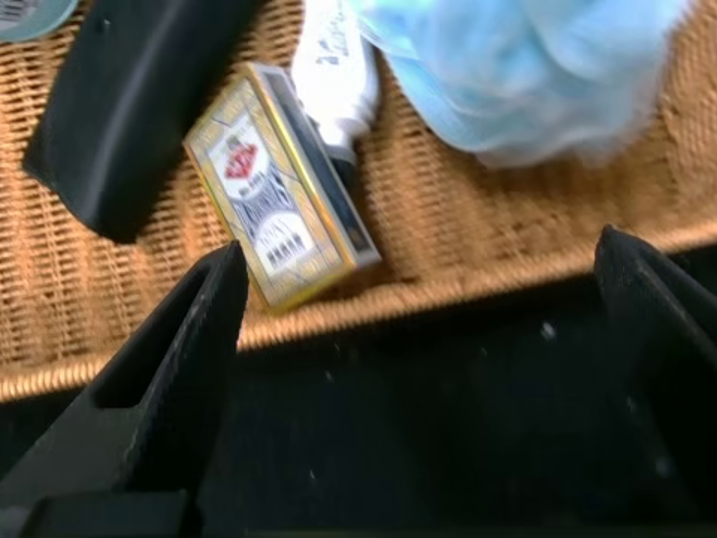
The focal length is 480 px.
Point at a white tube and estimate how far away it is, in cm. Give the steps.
Location: (332, 60)
Opposite edges: (293, 82), (378, 82)
Size in pixels = 378 - 293 = 85 px
True size ~ 3.8 cm
Distance = focal length * true size / size in pixels = 480 * 3.8 / 85 = 21.5 cm
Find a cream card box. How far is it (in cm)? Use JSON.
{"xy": [280, 187], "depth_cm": 20.7}
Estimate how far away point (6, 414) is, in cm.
25.2
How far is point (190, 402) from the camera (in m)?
0.087
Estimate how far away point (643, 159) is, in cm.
24.6
